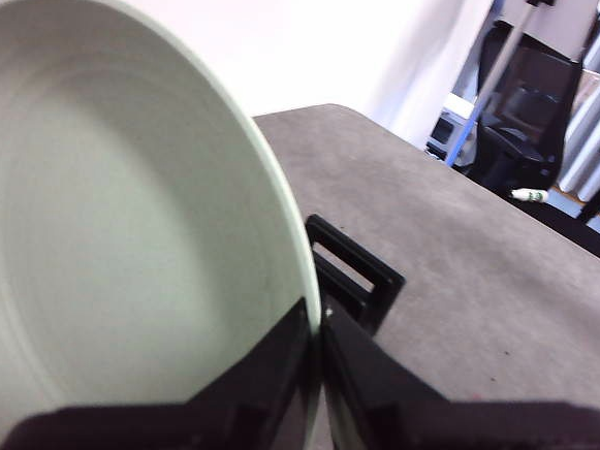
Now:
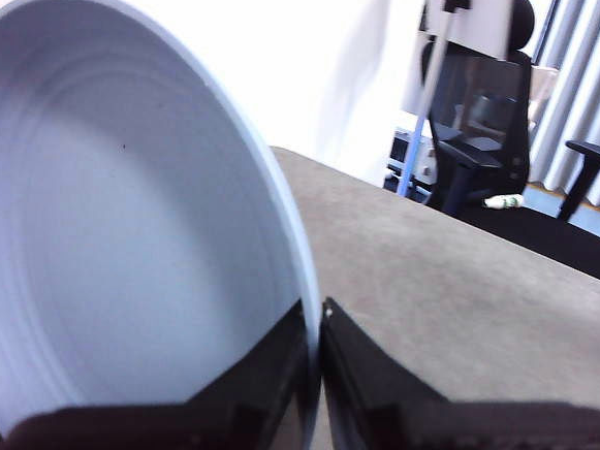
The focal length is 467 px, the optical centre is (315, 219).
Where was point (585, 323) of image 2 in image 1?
out of view
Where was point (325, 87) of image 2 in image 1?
[397, 56]
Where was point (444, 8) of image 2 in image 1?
[528, 0]
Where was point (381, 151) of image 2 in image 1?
[426, 126]
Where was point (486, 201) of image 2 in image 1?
[513, 192]
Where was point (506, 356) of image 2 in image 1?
[554, 328]
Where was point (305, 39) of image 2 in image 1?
[391, 7]
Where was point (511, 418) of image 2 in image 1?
on the gripper
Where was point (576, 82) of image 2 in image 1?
out of view
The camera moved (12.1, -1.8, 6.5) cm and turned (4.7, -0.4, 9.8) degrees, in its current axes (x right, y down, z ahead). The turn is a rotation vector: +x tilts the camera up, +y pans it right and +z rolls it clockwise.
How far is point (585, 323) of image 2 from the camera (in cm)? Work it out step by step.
Same point in image 1: out of view, so can't triangulate
Estimated depth ≈ 59.3 cm
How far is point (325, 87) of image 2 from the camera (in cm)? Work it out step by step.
Same point in image 1: (397, 56)
Lens distortion: small
Without the rotation = (397, 56) rotated by (-4.7, 0.4, -9.8) degrees = (373, 86)
Disparity in x = 373 - 325 = 48 px
Pixels from centre = 373 - 315 = 58 px
Depth = (focal length * move right - pixels from centre * move ahead) / disparity = (467 * 12.1 - 58 * 6.5) / 48 = (5650.7 - 377) / 48 = 5273.7 / 48 = 109.9 cm
